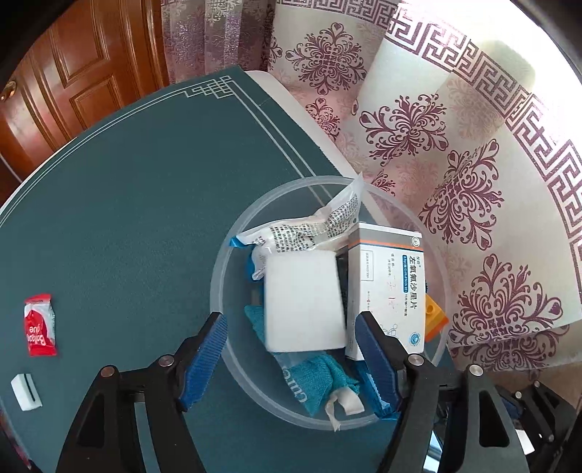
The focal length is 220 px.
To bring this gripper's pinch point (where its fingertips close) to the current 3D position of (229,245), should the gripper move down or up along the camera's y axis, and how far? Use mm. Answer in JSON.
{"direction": "up", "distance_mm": 42}

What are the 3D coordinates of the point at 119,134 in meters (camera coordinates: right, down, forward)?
(-0.254, -0.178, 0.218)

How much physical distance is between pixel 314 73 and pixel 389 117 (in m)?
0.20

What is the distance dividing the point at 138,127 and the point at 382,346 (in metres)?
0.37

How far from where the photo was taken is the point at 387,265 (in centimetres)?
15.4

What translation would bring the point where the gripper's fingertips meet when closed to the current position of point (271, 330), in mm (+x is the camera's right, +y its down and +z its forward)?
(-12, 7, -12)

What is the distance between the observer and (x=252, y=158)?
0.23 m

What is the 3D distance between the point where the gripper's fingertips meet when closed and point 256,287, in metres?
0.06

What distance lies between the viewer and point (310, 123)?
27.1 cm

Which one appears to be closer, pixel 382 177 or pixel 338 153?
pixel 338 153

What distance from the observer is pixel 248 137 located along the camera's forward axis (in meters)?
0.24

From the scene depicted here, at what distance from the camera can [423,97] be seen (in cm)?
14.7

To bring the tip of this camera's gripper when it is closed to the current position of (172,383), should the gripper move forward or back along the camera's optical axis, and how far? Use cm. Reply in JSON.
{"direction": "back", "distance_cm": 6.8}

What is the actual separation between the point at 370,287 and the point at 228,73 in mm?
406

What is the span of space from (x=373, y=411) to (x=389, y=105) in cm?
27.6

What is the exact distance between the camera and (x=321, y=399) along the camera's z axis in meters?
0.13

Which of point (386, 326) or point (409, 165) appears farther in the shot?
point (409, 165)

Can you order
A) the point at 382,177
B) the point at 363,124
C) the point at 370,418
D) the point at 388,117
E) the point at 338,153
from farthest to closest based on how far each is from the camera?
the point at 382,177 > the point at 338,153 > the point at 363,124 > the point at 388,117 > the point at 370,418

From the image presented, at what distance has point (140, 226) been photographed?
0.620 ft

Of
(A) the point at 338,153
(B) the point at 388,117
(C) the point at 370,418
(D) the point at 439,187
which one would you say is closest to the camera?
(C) the point at 370,418

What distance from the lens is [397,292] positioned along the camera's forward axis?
0.493 feet

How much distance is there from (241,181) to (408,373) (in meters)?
0.22

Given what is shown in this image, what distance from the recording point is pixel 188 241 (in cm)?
19.3

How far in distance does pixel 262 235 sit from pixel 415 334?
0.14 meters

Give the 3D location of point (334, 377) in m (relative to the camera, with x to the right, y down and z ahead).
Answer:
(0.030, 0.087, 0.141)

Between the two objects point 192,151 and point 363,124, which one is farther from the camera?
point 192,151

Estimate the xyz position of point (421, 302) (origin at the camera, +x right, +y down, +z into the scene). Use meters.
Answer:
(0.101, 0.037, 0.152)
